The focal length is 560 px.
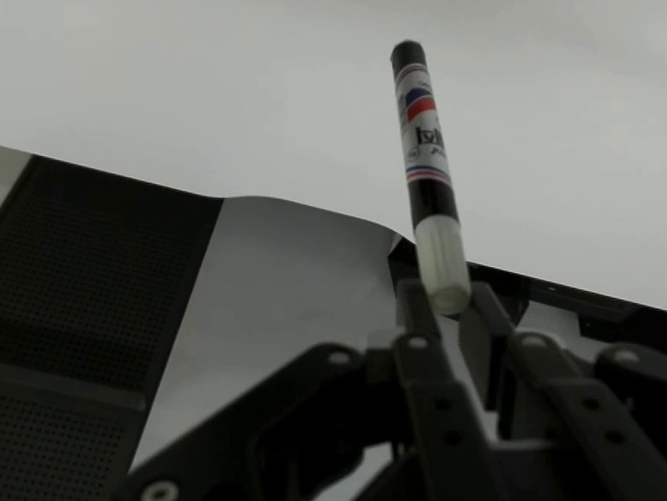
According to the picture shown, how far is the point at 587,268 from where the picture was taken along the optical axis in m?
0.625

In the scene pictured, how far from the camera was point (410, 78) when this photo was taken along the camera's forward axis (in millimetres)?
221

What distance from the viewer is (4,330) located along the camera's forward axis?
2.607 feet

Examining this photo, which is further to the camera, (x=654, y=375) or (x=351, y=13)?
(x=351, y=13)

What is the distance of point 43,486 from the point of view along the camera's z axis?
0.719 meters

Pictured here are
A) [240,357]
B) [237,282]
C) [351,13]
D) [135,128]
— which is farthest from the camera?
[237,282]

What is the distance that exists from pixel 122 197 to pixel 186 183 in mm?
375

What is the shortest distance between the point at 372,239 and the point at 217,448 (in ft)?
3.052

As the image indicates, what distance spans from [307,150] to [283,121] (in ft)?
0.133

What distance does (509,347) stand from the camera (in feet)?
0.420

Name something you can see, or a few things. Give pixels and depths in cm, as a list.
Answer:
- marker (427,146): 19.5 cm

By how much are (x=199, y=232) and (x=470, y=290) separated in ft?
2.695

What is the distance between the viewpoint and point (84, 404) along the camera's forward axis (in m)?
0.761

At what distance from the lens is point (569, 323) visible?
3.233 ft

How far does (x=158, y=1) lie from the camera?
1.392 ft

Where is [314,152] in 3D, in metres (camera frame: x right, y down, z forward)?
(-0.019, -0.094, 0.537)

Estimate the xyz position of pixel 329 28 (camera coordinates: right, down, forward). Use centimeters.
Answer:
(-0.3, -16.6, 41.9)

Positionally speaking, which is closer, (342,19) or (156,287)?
(342,19)
